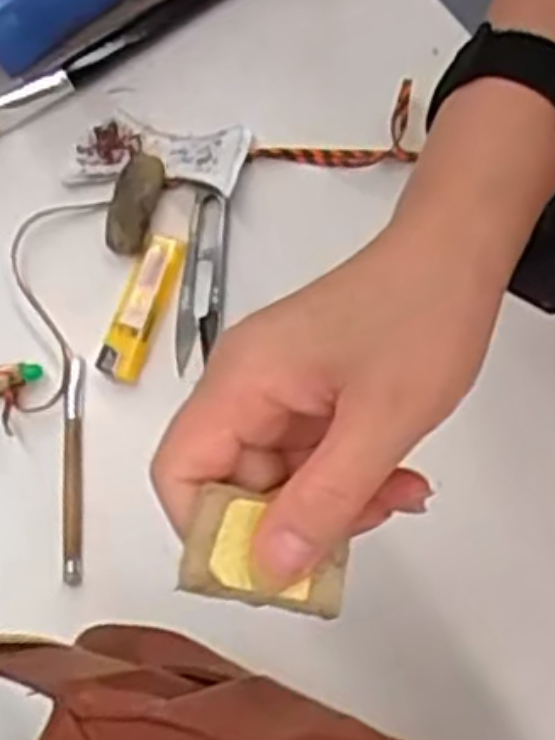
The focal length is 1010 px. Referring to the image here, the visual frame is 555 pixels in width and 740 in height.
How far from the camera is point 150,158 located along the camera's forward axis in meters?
0.529

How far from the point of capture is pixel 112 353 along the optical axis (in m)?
0.522

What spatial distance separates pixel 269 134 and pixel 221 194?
4.3 centimetres

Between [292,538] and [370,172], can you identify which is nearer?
[292,538]

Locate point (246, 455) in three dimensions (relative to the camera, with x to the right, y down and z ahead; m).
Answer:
(-0.009, 0.025, 0.303)

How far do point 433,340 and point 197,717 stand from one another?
123mm

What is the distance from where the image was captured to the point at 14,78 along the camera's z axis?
565mm

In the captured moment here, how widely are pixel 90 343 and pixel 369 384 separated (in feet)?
0.942

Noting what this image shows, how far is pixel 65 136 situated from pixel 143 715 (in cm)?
35.2

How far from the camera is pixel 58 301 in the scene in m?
0.539

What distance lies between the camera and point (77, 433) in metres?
0.520

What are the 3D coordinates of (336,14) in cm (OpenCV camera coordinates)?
(3.4, -20.1, 56.0)

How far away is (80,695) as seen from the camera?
1.007 ft

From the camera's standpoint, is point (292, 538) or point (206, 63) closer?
point (292, 538)

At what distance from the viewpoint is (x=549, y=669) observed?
1.556 ft

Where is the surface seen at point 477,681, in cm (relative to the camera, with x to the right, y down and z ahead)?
(9.4, 14.5, 47.6)

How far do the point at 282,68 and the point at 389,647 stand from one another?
12.21 inches

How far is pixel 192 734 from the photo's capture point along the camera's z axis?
0.279 m

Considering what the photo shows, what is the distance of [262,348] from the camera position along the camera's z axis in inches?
11.18

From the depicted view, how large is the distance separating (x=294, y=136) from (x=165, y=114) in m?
0.072

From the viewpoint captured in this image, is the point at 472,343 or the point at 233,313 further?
the point at 233,313
